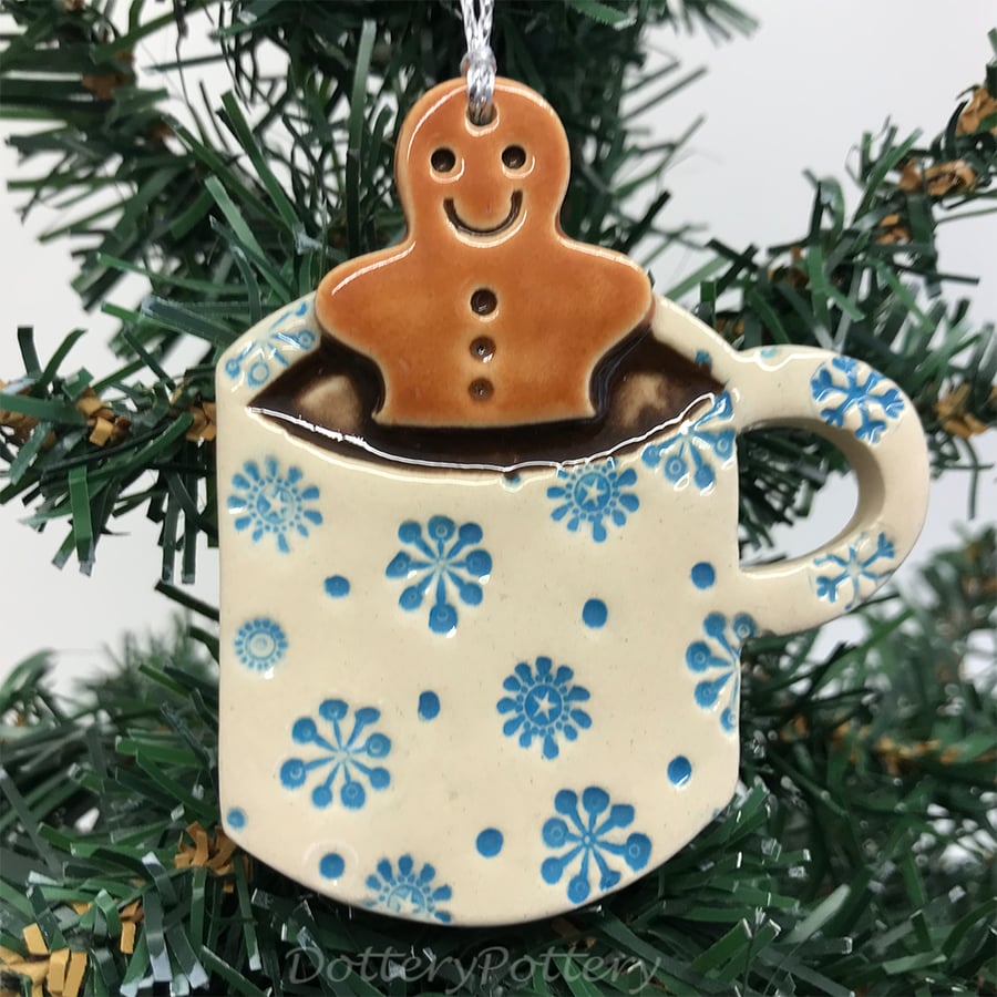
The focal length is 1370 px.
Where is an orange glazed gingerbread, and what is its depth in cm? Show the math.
Pixel: (485, 275)
Edges: (489, 424), (495, 82)
Apparent size = √((495 − 489)² + (424 − 82)²) = 342 px
Actual size ≈ 3.6 cm
Depth = focal length × actual size ÷ apparent size = 1370 × 3.6 ÷ 342 = 14.4 cm
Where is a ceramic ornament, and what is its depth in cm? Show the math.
Pixel: (510, 545)
Edges: (430, 917), (556, 120)
Apparent size = √((556 − 430)² + (917 − 120)²) = 807 px
Actual size ≈ 8.7 cm
Depth = focal length × actual size ÷ apparent size = 1370 × 8.7 ÷ 807 = 14.8 cm
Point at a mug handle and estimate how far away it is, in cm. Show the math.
Pixel: (869, 455)
Edges: (838, 353), (838, 615)
Apparent size = 615 − 353 = 262 px
Actual size ≈ 2.9 cm
Depth = focal length × actual size ÷ apparent size = 1370 × 2.9 ÷ 262 = 15.2 cm
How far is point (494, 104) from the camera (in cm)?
14.6
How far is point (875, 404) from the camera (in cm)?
15.0
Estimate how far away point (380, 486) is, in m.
0.147
